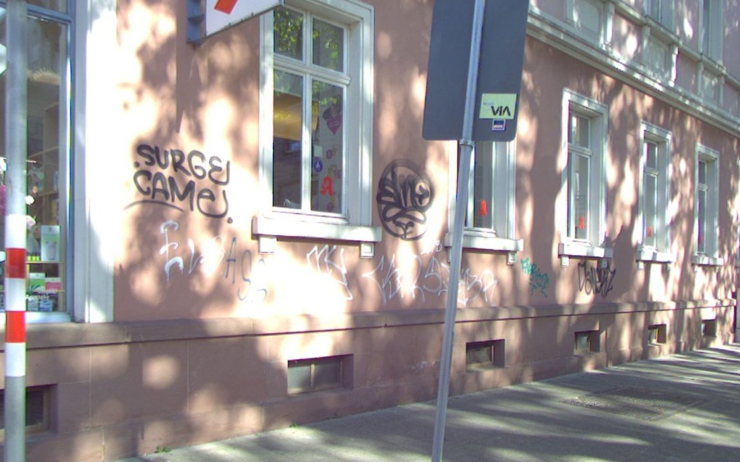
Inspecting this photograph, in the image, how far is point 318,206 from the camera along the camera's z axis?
676cm

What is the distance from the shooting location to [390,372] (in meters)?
6.32

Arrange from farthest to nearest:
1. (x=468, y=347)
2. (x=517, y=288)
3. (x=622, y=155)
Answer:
(x=622, y=155) → (x=517, y=288) → (x=468, y=347)

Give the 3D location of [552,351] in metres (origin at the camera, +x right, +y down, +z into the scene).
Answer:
(2.26, 1.46, 8.59)

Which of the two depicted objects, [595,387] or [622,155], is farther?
[622,155]

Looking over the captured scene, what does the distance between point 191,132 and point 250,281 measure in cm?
120

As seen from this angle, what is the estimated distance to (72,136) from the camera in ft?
14.4

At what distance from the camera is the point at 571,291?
9178 millimetres

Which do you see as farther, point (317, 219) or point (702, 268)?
point (702, 268)

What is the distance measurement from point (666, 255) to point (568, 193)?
323cm

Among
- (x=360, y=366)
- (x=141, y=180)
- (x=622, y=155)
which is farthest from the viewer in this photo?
(x=622, y=155)

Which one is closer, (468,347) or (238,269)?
(238,269)

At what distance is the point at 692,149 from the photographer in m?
12.6

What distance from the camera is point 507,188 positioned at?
817 centimetres

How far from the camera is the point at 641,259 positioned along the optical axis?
426 inches

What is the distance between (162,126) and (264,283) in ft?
4.68

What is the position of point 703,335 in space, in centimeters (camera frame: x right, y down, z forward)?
(588, 182, 1253)

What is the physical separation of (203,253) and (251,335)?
0.73 metres

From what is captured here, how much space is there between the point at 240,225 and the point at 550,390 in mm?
4122

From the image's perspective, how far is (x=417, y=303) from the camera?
6.75 m

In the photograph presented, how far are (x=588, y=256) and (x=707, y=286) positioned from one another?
4702 millimetres

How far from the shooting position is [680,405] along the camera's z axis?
7.11 m

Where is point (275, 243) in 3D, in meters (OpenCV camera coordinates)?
(-0.78, 0.10, 5.40)
